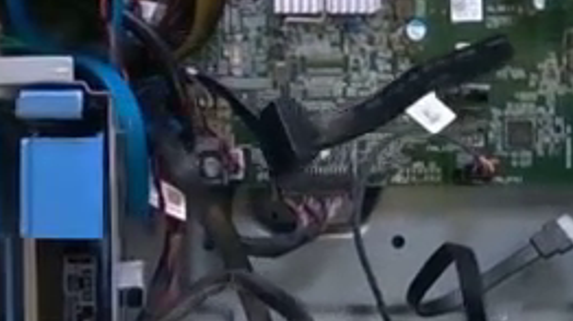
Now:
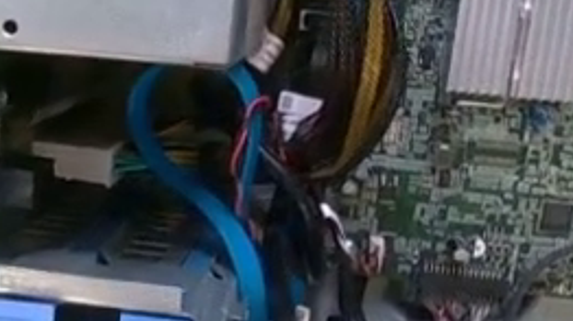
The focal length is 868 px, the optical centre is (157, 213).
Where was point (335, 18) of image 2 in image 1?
out of view
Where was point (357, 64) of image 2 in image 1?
out of view
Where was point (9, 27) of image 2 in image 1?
out of view
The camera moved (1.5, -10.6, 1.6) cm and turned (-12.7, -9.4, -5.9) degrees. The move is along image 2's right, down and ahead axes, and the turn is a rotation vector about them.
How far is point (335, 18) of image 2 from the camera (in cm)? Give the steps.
Same point in image 1: out of view, so can't triangulate
Depth by eye ≈ 23.0 cm
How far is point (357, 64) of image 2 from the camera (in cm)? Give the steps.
Same point in image 1: out of view, so can't triangulate
Depth by eye ≈ 23.1 cm
